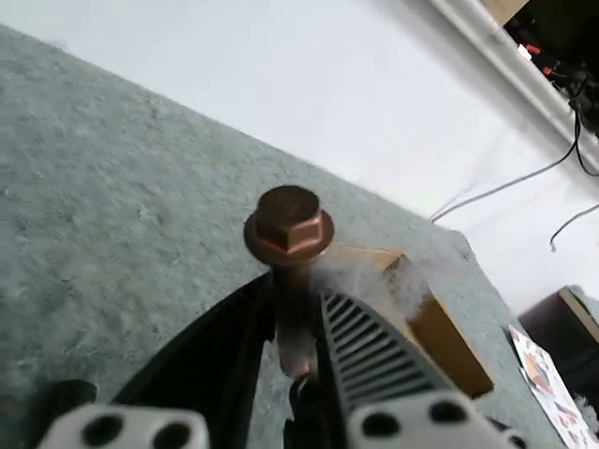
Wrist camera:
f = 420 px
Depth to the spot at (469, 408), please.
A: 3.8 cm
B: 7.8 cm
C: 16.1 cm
B

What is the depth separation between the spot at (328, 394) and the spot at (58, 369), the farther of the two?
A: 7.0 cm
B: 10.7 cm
B

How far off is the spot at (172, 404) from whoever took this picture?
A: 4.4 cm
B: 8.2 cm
B

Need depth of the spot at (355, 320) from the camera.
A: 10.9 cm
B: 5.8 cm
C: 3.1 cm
A

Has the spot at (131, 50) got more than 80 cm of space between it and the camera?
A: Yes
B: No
B

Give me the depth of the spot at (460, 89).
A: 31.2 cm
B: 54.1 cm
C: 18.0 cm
B

